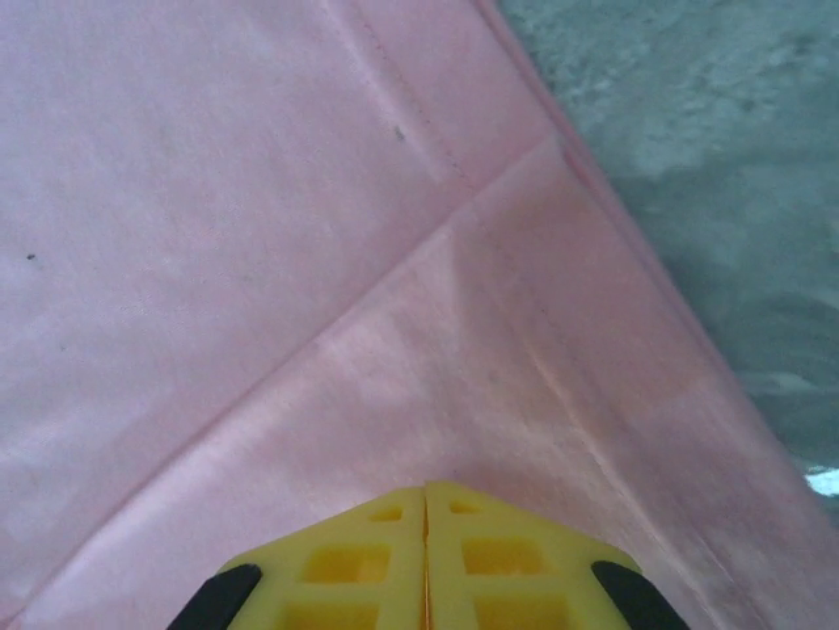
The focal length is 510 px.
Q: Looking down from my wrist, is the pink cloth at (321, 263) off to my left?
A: Yes
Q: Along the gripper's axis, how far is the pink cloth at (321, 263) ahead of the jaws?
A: 3.3cm
